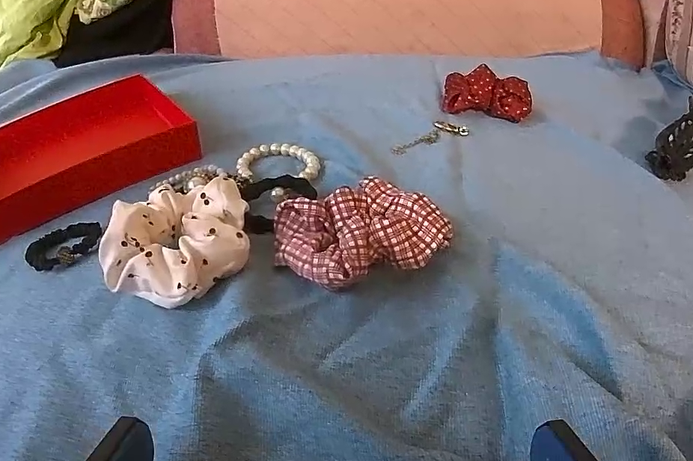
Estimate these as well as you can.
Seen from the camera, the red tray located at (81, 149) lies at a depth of 16.1 inches.
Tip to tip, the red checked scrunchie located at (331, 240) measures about 3.5 inches.
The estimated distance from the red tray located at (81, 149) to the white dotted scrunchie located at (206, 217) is 11.1 inches.
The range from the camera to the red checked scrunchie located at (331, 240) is 9.3 inches.
